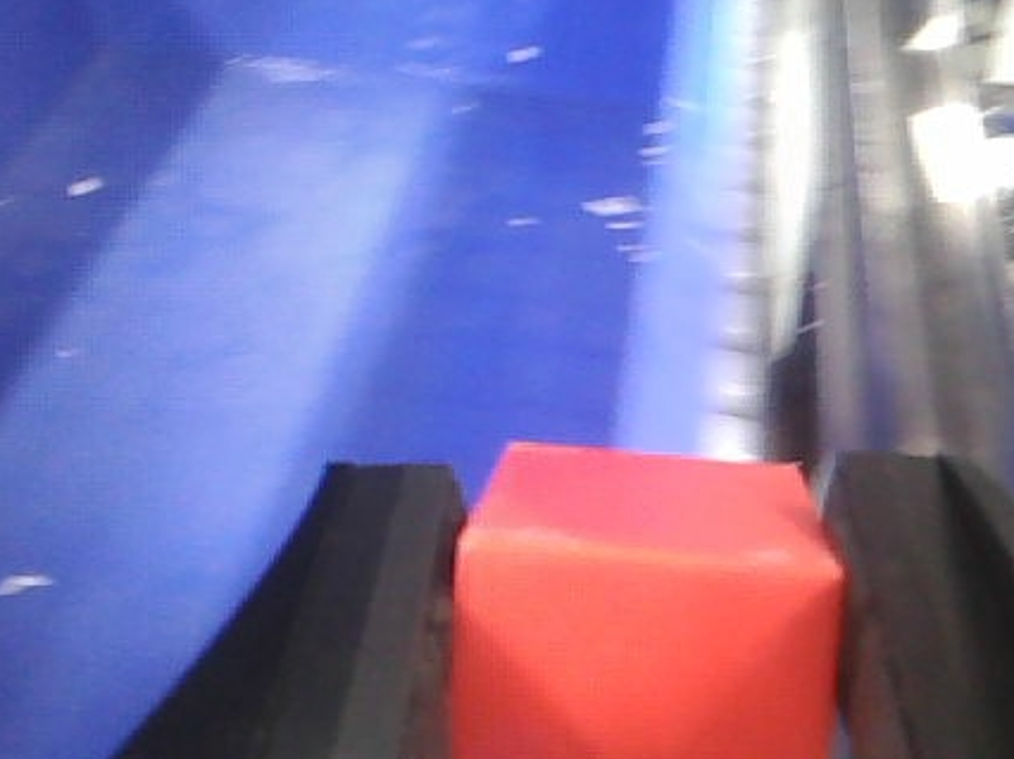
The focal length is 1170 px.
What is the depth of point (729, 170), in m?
0.33
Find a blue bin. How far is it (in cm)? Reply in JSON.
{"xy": [313, 93], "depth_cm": 62.5}
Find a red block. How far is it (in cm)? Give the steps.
Pixel: (646, 622)
Edges: (455, 636), (836, 646)
Apparent span = √((836 - 455)² + (646 - 636)²) = 381 px
Real span ≈ 3.2 cm
Distance from the camera = focal length × real span / apparent span = 1170 × 3.2 / 381 = 9.8 cm
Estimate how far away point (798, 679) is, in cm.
9.8
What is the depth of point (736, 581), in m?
0.10
